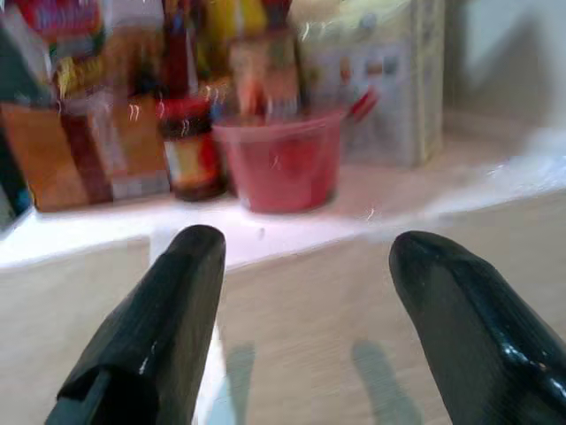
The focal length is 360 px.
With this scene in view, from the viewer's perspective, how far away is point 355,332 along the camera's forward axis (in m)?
0.188

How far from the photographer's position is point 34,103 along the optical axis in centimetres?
39.1

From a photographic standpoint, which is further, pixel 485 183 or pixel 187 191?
pixel 187 191

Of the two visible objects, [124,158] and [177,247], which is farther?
[124,158]

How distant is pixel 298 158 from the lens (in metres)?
0.320

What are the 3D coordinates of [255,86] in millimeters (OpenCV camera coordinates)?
(-30, -116, 331)

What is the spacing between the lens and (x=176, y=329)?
0.201ft

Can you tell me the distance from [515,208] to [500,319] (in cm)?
27.8

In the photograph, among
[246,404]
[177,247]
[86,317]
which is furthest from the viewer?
[86,317]

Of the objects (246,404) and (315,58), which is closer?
(246,404)

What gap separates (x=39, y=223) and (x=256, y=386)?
37.2 centimetres

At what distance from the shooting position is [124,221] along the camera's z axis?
381 mm

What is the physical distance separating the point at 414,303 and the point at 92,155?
417mm

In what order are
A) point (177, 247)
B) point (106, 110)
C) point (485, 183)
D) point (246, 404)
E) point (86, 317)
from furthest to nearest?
1. point (106, 110)
2. point (485, 183)
3. point (86, 317)
4. point (246, 404)
5. point (177, 247)

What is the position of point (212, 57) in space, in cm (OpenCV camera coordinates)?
(-9.1, -18.8, 43.2)

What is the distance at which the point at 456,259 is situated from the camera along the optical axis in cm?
7.7

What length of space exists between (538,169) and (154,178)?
1.384 feet

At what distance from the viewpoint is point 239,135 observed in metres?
0.316

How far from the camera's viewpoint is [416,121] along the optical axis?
0.396 metres

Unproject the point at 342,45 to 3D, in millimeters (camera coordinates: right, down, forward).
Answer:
(61, -180, 386)

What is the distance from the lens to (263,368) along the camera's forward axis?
0.174 m

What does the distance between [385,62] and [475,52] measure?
159mm

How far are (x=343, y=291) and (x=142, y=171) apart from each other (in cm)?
30.8
